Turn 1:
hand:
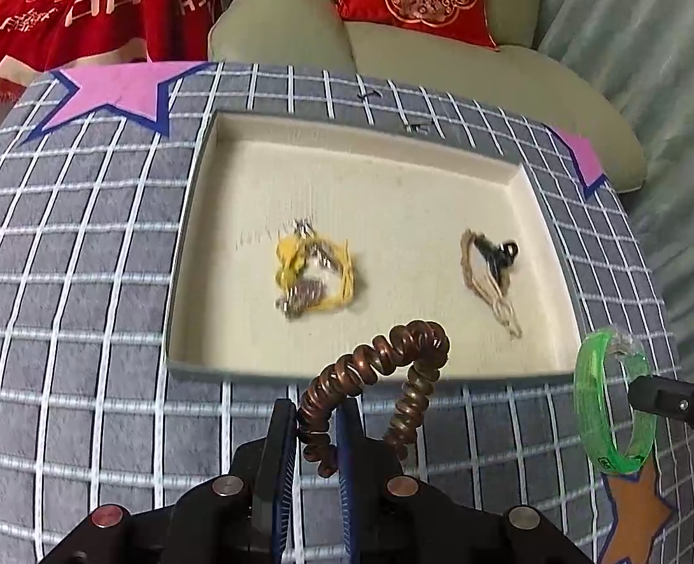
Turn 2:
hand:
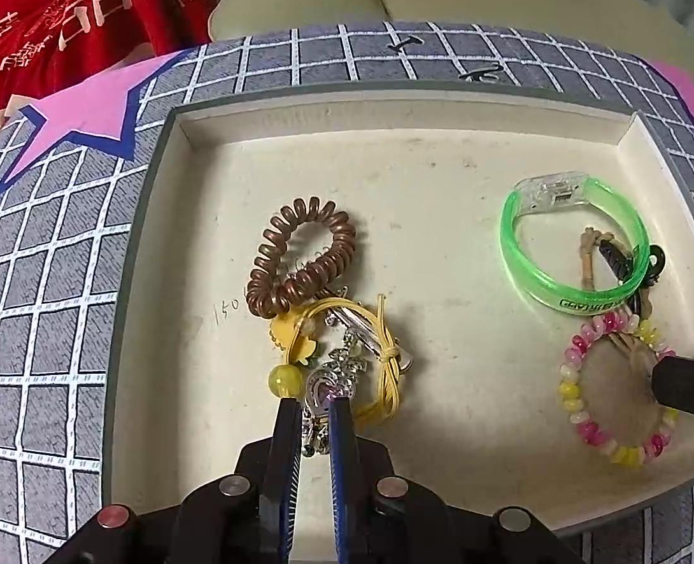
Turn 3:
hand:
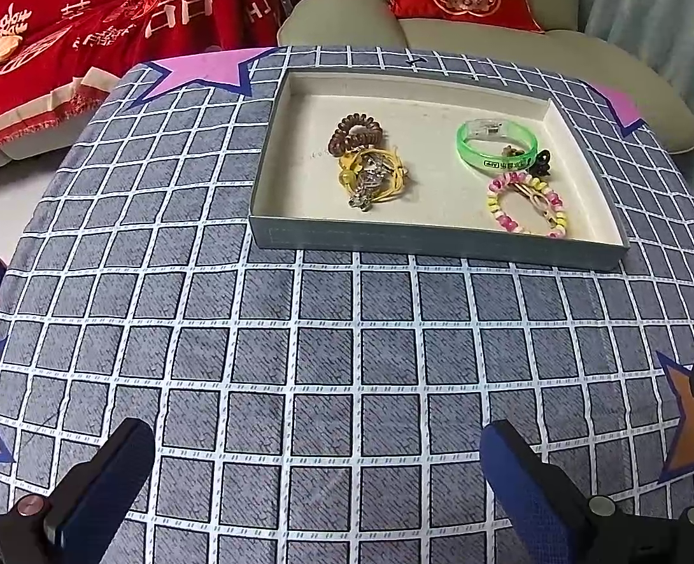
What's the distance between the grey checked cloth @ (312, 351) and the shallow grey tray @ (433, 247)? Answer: 11 cm
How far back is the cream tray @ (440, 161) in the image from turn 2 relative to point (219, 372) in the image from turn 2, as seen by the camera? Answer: 5 cm
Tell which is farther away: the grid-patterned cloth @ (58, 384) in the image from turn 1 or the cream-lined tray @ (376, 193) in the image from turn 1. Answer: the cream-lined tray
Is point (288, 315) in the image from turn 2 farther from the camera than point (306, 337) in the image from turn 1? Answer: nope
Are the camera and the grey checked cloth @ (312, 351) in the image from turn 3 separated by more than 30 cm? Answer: nope
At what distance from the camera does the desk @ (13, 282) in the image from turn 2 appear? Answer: 18 cm
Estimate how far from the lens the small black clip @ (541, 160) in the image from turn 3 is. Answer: 32 cm
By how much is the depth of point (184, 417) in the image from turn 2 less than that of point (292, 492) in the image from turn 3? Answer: 4 cm
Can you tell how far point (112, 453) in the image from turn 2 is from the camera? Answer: 11 cm
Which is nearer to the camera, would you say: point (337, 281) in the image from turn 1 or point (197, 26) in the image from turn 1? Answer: point (337, 281) in the image from turn 1
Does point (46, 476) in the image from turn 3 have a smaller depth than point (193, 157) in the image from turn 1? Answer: yep
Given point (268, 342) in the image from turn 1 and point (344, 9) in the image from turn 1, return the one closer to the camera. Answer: point (268, 342) in the image from turn 1
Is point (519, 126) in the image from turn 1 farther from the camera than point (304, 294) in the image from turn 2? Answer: yep
